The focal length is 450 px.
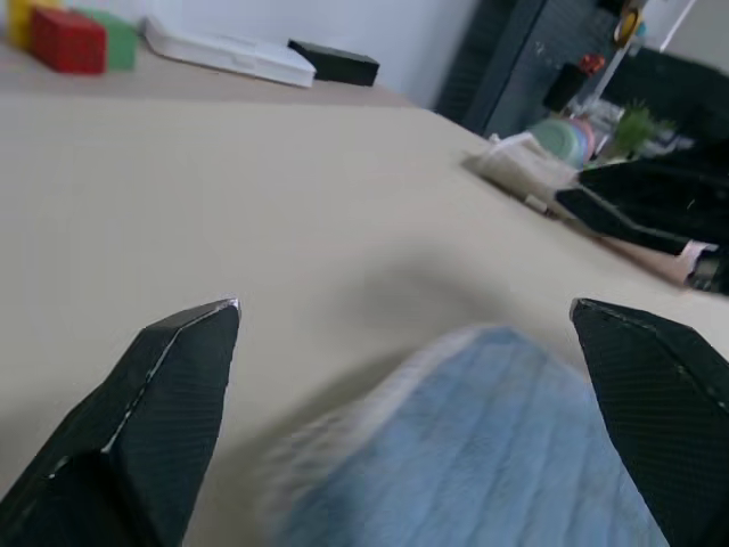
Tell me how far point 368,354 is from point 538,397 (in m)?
0.076

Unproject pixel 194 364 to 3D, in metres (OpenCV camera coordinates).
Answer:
(-0.029, 0.015, 0.077)

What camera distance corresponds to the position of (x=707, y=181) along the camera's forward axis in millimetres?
174

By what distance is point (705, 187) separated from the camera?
17.5 cm

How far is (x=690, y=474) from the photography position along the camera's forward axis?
0.064 metres

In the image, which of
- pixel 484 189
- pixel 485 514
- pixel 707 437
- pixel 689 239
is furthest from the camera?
pixel 484 189

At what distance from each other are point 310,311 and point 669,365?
6.69 inches

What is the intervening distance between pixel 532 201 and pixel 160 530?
523mm

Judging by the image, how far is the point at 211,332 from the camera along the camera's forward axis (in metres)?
0.086

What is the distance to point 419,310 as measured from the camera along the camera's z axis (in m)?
0.256

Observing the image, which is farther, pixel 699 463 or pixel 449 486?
pixel 449 486

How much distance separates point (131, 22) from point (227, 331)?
581 millimetres

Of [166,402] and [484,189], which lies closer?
[166,402]

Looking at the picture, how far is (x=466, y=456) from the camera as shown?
14.7 cm

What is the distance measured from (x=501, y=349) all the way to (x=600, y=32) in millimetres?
1354

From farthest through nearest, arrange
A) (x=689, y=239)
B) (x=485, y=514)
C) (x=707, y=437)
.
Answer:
(x=689, y=239) > (x=485, y=514) > (x=707, y=437)

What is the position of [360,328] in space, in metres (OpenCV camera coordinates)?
(0.000, 0.027, 0.224)

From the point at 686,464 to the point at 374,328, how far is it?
0.551 feet

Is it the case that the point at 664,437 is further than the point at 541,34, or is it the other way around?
the point at 541,34

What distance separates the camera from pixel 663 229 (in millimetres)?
188

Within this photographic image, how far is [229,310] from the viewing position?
0.095 m

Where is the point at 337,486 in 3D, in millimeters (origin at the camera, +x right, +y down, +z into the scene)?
(-6, 58, 122)

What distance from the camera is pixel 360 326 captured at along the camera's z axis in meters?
0.226
